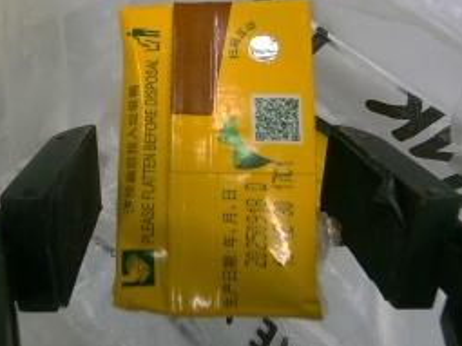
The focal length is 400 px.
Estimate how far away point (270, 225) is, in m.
0.074
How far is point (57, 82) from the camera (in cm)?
16.8
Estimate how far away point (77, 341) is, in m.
0.170
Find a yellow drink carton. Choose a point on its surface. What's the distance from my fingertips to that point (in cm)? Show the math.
Where the fingertips would meet: pixel (220, 164), depth ≈ 11.2 cm
Yellow drink carton: pixel (218, 105), depth ≈ 7.8 cm
Forward = object depth - fingertip depth = 7.8 - 11.2 = -3.4 cm
Right of the fingertips ≈ -0.3 cm
Down from the fingertips ≈ -1.3 cm
Straight-line distance = √(forward² + right² + down²) = √((-3.4)² + (-0.3)² + (-1.3)²) = 3.7 cm
